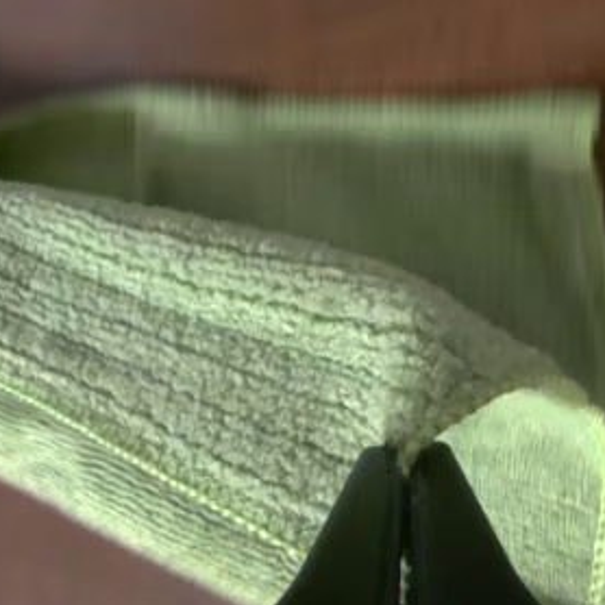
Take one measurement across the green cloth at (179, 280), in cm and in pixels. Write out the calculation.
Real size: about 14.1 cm
Endpoints: (176, 571), (182, 90)
Apparent size = sqrt((182 - 176)^2 + (571 - 90)^2) = 481 px
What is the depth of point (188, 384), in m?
0.159
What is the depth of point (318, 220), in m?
0.185
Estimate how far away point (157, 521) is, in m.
0.188
